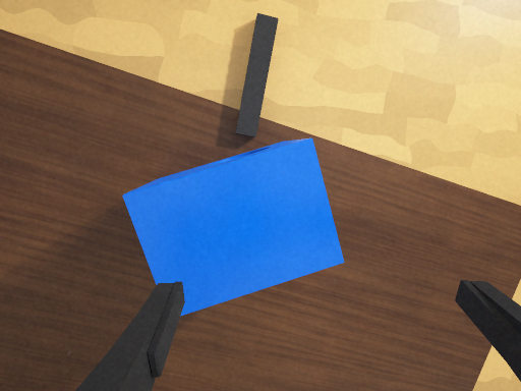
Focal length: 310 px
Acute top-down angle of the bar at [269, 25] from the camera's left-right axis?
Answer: 79 deg.
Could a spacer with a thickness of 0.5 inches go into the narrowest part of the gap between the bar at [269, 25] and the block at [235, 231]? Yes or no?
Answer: No.
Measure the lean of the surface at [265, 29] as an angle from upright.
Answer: 90 deg.
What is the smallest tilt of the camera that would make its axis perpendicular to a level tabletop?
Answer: 11 deg.
